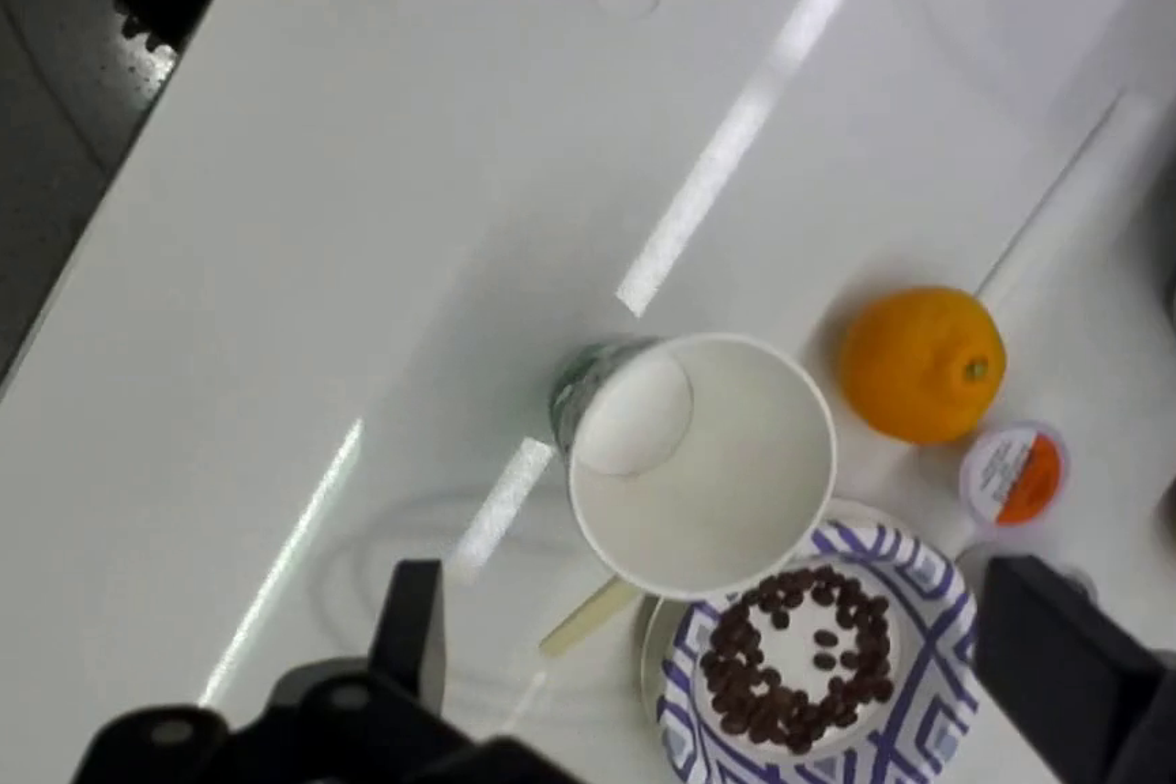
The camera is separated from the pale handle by 447 mm.
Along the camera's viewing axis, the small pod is 407 mm out.
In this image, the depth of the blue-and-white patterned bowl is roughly 461 mm.
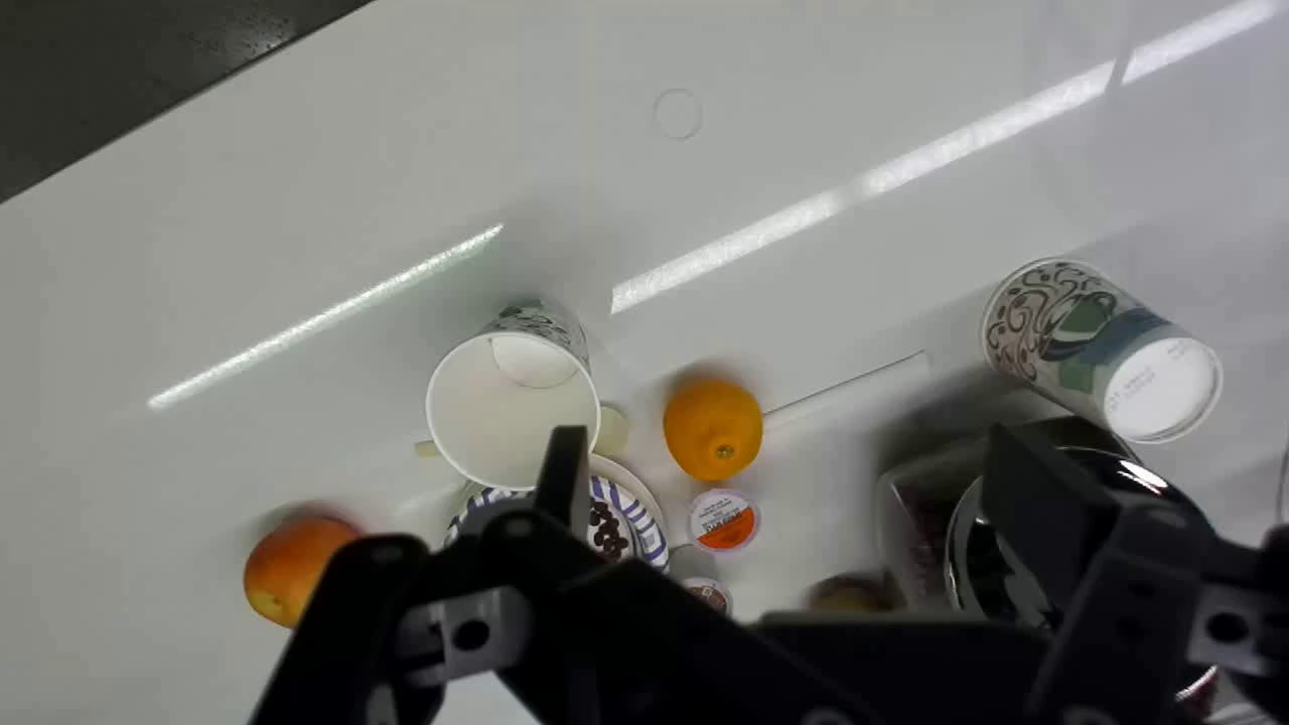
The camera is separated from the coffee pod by 472 mm.
